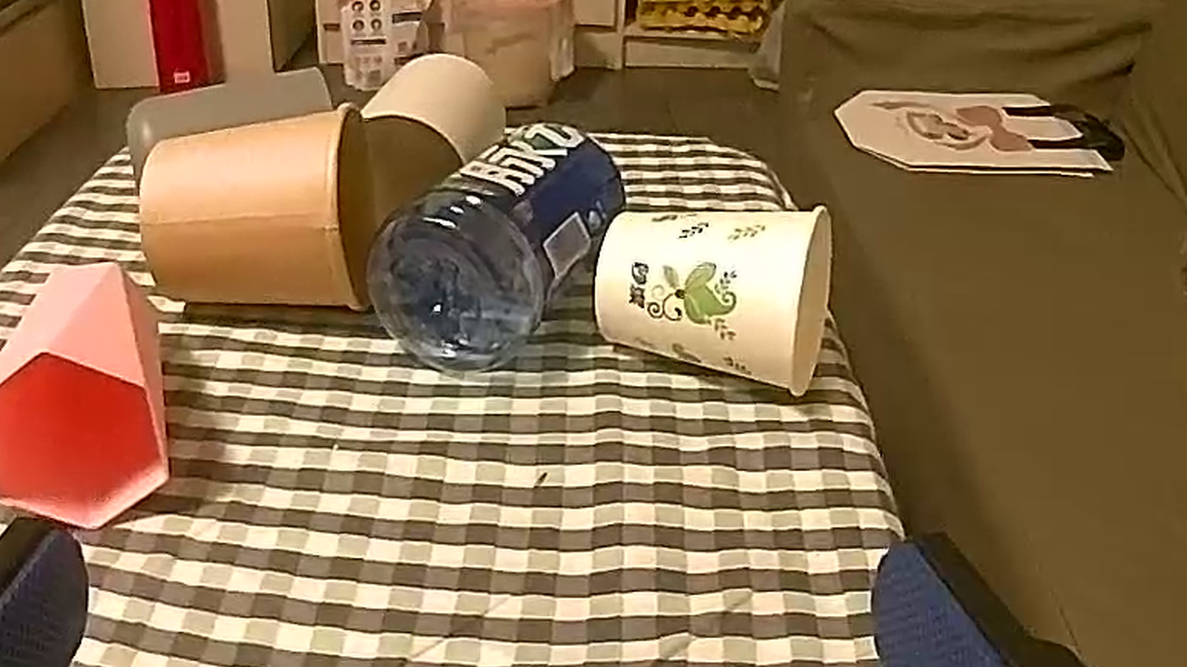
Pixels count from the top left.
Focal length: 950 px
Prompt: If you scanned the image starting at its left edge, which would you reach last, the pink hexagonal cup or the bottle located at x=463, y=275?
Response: The bottle

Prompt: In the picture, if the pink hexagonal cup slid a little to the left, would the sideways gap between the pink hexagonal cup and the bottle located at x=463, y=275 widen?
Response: Yes

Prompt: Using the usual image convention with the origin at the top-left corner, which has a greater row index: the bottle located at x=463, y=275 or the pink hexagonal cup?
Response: The pink hexagonal cup

